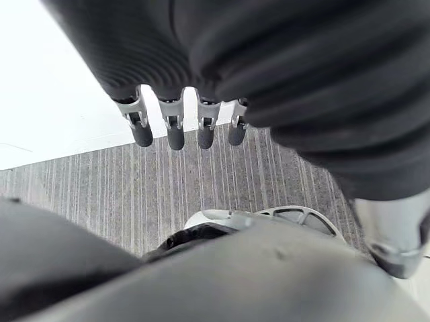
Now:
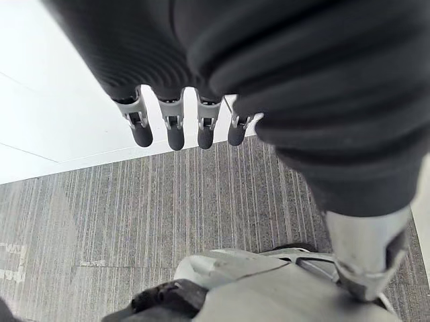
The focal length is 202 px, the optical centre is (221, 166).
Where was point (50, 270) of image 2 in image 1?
hidden
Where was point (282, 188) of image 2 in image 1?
[260, 172]
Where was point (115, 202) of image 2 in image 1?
[97, 192]
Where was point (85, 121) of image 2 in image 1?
[60, 109]
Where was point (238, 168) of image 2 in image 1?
[219, 154]
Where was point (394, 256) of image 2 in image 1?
moved
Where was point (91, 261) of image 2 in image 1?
hidden
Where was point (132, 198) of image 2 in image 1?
[114, 186]
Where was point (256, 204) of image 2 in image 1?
[236, 188]
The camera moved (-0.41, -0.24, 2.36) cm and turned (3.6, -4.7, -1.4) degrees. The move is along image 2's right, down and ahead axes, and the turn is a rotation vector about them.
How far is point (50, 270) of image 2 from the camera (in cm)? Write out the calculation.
Match in image 1: hidden, so can't triangulate
Depth ≈ 72.2 cm
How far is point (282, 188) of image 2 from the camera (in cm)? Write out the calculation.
Match in image 1: (260, 172)
Lens distortion: small
Corrected for the turn = (260, 172) rotated by (-3.6, 4.7, 1.4) degrees = (277, 186)
Shift in x = 277 − 282 = -5 px, too small to triangulate
Depth ≈ 56.0 cm
